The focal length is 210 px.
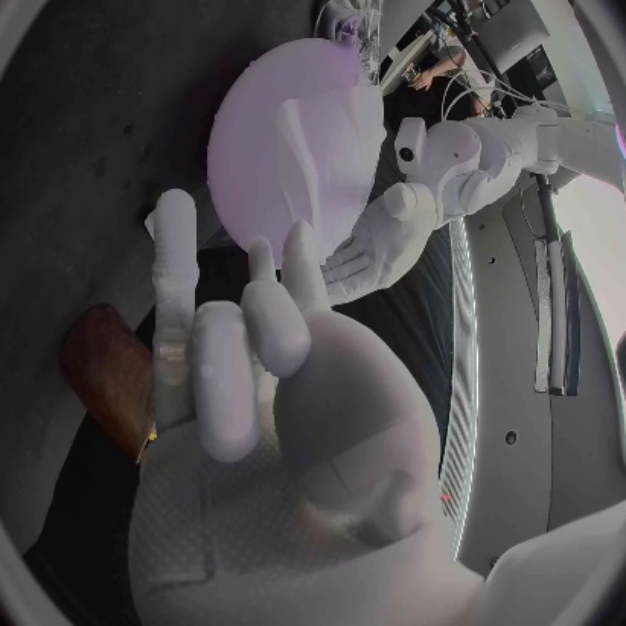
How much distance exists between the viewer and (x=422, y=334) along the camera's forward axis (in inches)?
49.68

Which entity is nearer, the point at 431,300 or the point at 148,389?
the point at 148,389

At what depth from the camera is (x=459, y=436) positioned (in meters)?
1.069

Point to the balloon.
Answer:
(253, 163)

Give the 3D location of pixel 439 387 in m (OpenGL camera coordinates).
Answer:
(0.872, -0.421, -1.235)

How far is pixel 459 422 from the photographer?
112.0 cm

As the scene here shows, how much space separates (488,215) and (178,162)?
114.60 inches

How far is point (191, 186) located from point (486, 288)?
215.9cm

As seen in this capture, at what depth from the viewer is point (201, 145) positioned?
0.520 feet

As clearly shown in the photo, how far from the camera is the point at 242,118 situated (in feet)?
0.379

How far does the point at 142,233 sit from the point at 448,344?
1818 mm

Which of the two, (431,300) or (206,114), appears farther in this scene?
(431,300)

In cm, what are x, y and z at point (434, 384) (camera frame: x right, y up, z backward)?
(81.5, -39.1, -121.1)

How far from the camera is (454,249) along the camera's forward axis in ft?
6.728

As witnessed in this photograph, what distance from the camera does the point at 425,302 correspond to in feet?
4.540

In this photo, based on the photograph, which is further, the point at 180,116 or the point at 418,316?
the point at 418,316

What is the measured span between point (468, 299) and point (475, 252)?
1.873ft

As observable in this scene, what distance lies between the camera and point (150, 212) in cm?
15.0
